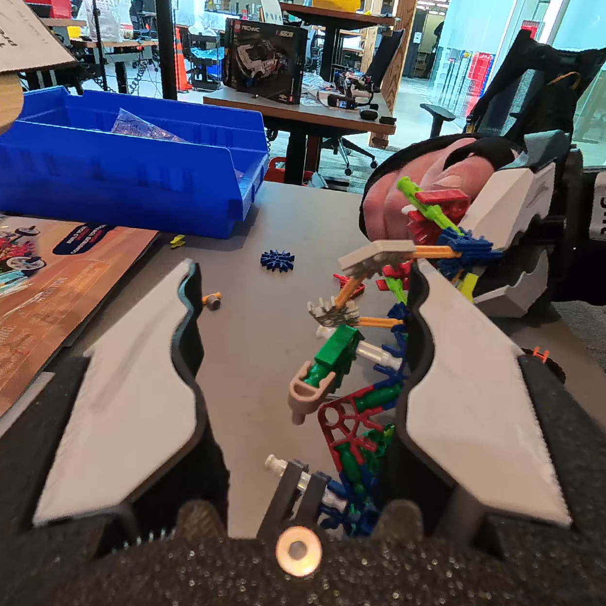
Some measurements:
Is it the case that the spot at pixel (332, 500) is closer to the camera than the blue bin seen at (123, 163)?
Yep.
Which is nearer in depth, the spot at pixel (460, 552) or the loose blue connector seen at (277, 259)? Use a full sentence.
Looking at the spot at pixel (460, 552) and the loose blue connector seen at (277, 259), the camera sits closer to the spot at pixel (460, 552).
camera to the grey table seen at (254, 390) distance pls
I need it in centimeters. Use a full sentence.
The grey table seen at (254, 390) sits 26.5 centimeters from the camera.
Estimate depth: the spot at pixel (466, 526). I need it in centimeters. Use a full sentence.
The distance from the camera to the spot at pixel (466, 526) is 6.3 centimeters.
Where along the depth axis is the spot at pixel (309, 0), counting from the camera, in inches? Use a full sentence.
From the viewpoint of this photo, the spot at pixel (309, 0) is 98.3 inches away.
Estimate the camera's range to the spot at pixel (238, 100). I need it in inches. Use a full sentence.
From the lens, the spot at pixel (238, 100) is about 60.7 inches away.
